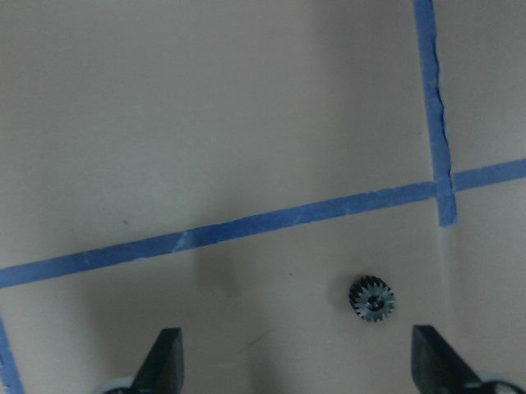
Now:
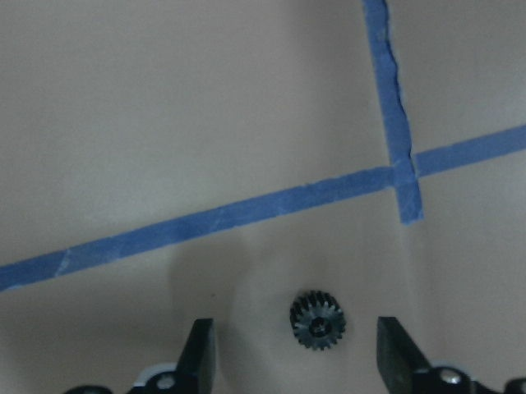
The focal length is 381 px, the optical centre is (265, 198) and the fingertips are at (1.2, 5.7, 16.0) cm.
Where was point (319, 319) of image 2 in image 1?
[373, 298]
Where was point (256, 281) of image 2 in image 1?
[324, 265]
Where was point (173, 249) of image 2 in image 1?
[264, 236]
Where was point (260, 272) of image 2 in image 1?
[328, 259]
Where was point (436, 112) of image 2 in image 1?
[471, 142]
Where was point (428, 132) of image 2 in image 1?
[464, 157]
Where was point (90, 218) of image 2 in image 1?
[204, 209]
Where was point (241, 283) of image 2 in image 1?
[312, 266]
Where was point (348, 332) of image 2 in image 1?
[396, 309]
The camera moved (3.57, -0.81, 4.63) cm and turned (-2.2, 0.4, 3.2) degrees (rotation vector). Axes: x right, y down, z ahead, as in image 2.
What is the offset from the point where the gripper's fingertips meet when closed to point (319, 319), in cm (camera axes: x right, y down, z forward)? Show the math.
In image 1: (373, 298)
Lens distortion: small
Corrected for the turn = (373, 298) rotated by (2.2, -0.4, -3.2) degrees = (374, 276)
Disparity in x = 374 - 319 = 55 px
Pixels from centre = 374 - 265 = 109 px
Depth = (focal length * move right - pixels from centre * move ahead) / disparity = (381 * 3.57 - 109 * 4.63) / 55 = (1360.17 - 504.67) / 55 = 855.5 / 55 = 15.6 cm
Right of the camera = (x - centre x) * depth / focal length = (319 - 265) * 15.6 / 381 = 2.2 cm
Down from the camera = (y - centre y) * depth / focal length = (319 - 198) * 15.6 / 381 = 5.0 cm
Offset = (right, down, depth) - fingertips = (2.2, 5.0, 15.6) - (1.2, 5.7, 16.0) = (1.0, -0.7, -0.4) cm
Between the fingers? yes
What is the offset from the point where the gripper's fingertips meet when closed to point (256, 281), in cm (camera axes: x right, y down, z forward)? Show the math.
In image 1: (324, 265)
Lens distortion: small
Corrected for the turn = (324, 265) rotated by (2.2, -0.4, -3.2) degrees = (324, 247)
Disparity in x = 324 - 256 = 68 px
Pixels from centre = 324 - 265 = 59 px
Depth = (focal length * move right - pixels from centre * move ahead) / disparity = (381 * 3.57 - 59 * 4.63) / 68 = (1360.17 - 273.17) / 68 = 1087 / 68 = 16.0 cm
Right of the camera = (x - centre x) * depth / focal length = (256 - 265) * 16.0 / 381 = -0.4 cm
Down from the camera = (y - centre y) * depth / focal length = (281 - 198) * 16.0 / 381 = 3.5 cm
Offset = (right, down, depth) - fingertips = (-0.4, 3.5, 16.0) - (1.2, 5.7, 16.0) = (-1.6, -2.2, 0.0) cm
Between the fingers? no
